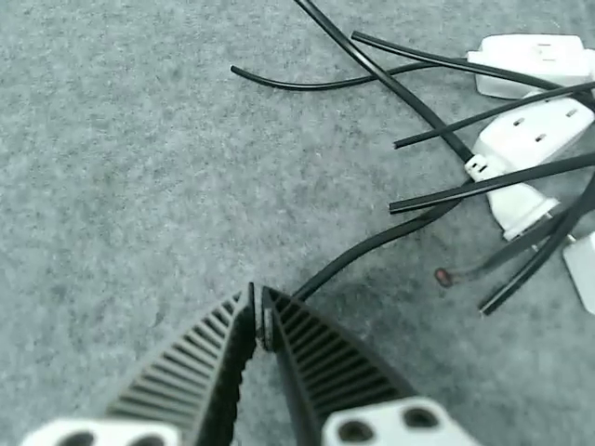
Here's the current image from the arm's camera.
Of point 413,33 and point 210,157, which sits deeper in the scene?
Answer: point 413,33
point 352,180 vs point 431,398, which is further away
Answer: point 352,180
Which is at less depth: point 493,321 or point 540,181?
Answer: point 493,321
